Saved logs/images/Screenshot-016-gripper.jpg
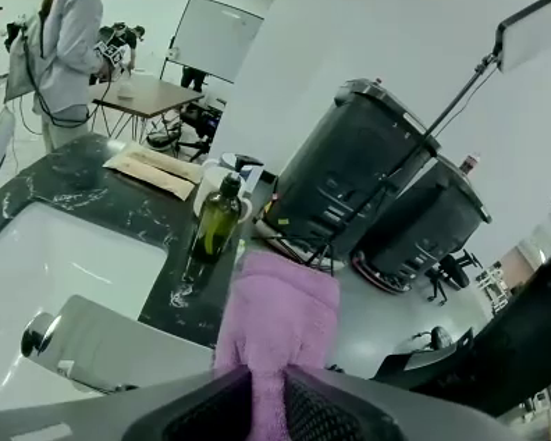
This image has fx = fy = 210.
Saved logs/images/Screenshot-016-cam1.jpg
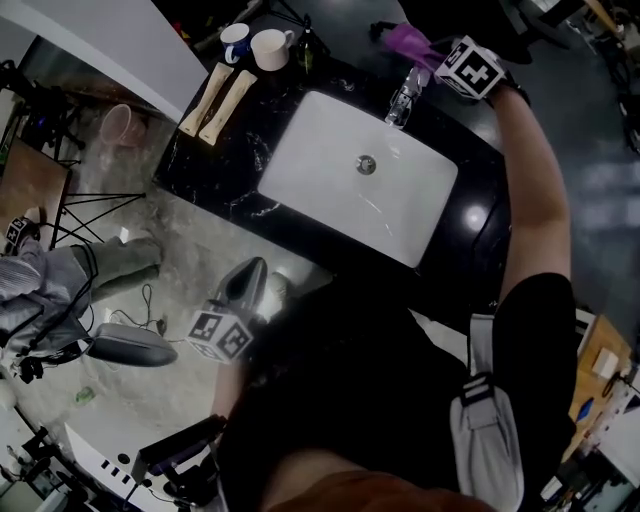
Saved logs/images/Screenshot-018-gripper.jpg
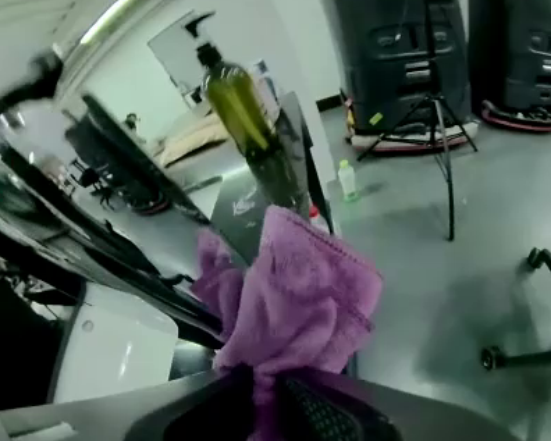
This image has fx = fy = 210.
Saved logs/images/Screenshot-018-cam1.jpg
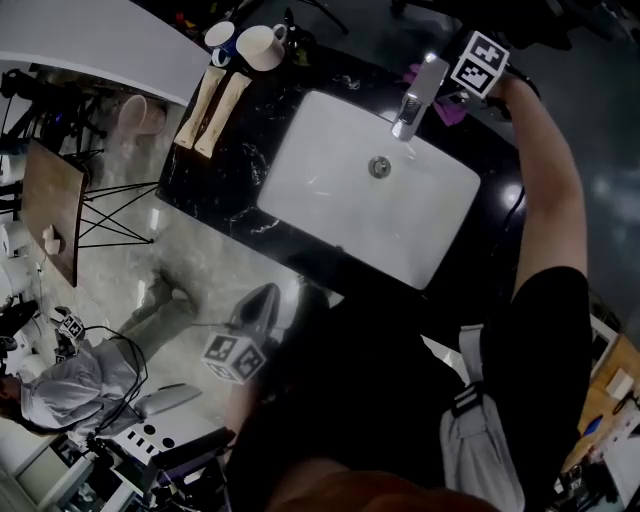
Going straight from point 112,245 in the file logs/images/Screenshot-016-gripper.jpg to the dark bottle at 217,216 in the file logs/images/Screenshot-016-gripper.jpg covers 7.4 inches.
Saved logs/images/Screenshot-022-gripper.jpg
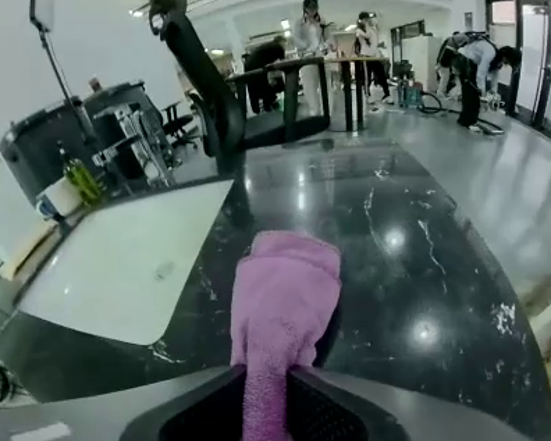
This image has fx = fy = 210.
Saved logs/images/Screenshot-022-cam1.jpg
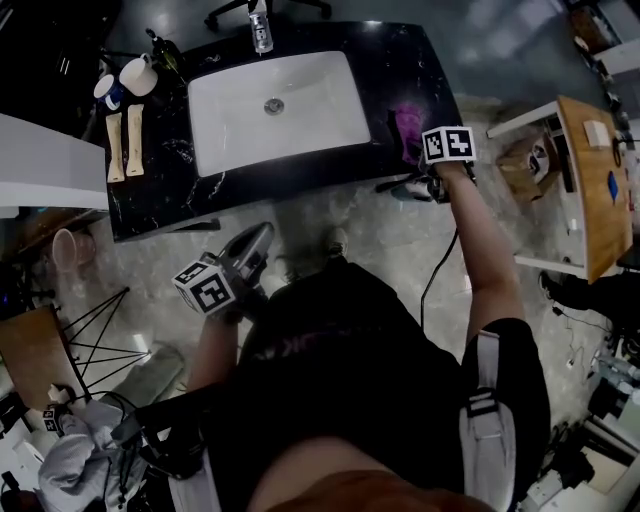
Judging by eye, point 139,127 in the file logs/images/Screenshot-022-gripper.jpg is 14.9 inches from the camera.
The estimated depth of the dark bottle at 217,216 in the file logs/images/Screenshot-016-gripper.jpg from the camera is 12.0 inches.
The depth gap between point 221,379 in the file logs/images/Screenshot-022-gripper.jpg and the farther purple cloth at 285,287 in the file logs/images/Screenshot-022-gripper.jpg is 1.7 inches.
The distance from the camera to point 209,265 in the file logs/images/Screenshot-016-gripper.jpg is 13.7 inches.
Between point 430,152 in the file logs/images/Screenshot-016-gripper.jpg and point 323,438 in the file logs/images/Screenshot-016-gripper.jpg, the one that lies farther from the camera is point 430,152 in the file logs/images/Screenshot-016-gripper.jpg.
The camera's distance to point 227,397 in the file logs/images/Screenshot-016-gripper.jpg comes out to 2.7 inches.
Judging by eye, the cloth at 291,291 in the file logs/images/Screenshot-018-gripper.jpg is 4.1 inches from the camera.
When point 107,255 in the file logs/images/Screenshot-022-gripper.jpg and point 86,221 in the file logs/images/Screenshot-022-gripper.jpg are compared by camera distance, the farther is point 86,221 in the file logs/images/Screenshot-022-gripper.jpg.
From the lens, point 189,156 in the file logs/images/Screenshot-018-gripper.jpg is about 16.5 inches away.
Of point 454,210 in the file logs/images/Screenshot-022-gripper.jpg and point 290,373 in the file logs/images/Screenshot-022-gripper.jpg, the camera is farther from point 454,210 in the file logs/images/Screenshot-022-gripper.jpg.
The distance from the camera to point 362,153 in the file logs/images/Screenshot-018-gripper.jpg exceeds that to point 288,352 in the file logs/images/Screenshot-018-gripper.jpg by 37.5 inches.
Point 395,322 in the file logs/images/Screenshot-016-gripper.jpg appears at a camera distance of 55.9 inches.
